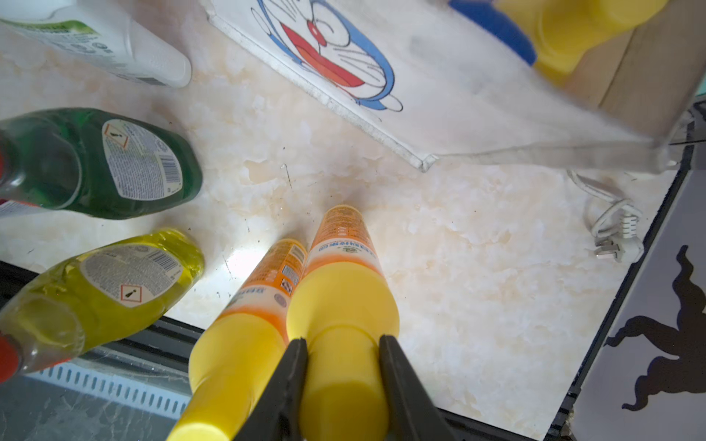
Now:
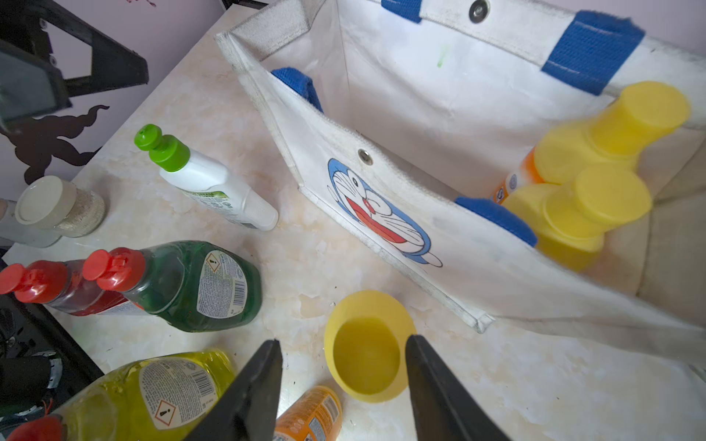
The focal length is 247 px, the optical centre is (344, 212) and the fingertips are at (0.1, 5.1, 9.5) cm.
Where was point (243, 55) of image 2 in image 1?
out of view
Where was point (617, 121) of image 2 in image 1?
out of view
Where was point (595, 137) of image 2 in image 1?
out of view
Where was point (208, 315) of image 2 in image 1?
[139, 199]
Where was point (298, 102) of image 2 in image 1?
out of view
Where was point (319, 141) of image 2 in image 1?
out of view
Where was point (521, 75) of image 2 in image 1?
out of view
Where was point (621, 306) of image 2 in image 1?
[587, 127]
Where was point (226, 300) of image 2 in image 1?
[156, 179]
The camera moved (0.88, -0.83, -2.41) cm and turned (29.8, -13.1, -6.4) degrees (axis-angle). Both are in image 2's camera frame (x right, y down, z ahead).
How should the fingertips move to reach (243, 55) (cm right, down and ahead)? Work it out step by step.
Same point in image 1: out of view, so can't triangulate
Depth by eye ≈ 19.6 cm
Right of the camera ≈ -7.9 cm
Down from the camera ≈ -11.6 cm
Offset = (right, down, depth) - fingertips = (-7.9, -11.6, 19.6) - (0.1, 5.1, 9.5) = (-8.0, -16.7, 10.1) cm
Between the fingers? no
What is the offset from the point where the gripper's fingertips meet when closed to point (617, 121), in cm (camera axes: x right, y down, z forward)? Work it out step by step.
Same point in image 1: out of view, so can't triangulate
Depth by eye ≈ 13.1 cm
Right of the camera ≈ 14.5 cm
Down from the camera ≈ -4.5 cm
Offset = (right, down, depth) - fingertips = (14.5, -4.5, 13.1) - (0.1, 5.1, 9.5) = (14.4, -9.6, 3.6) cm
Between the fingers? no
